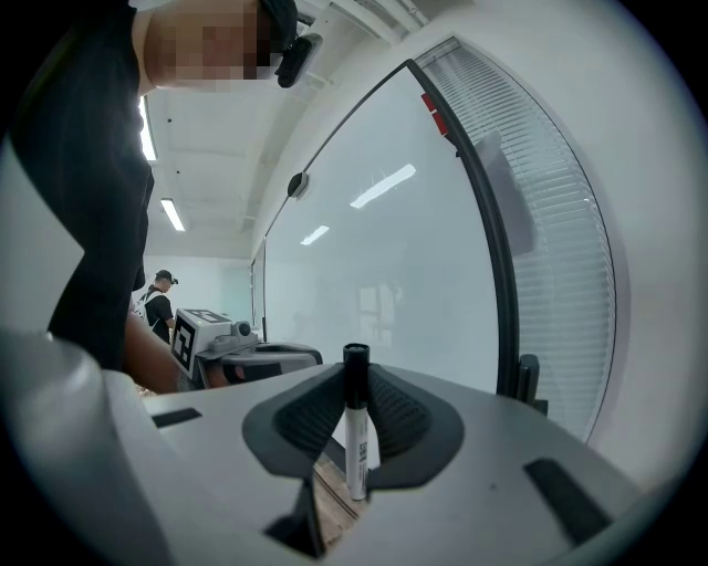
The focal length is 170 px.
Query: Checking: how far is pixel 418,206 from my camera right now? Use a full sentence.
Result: From the viewpoint of this photo, pixel 418,206 is 8.7 inches away.
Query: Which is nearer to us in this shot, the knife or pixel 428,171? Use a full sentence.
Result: I can't answer that: there isn't a knife in the photo.
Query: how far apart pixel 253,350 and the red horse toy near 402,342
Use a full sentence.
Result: I can't see the red horse toy here.
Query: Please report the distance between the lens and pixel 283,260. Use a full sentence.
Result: From the lens, pixel 283,260 is about 28.4 inches away.
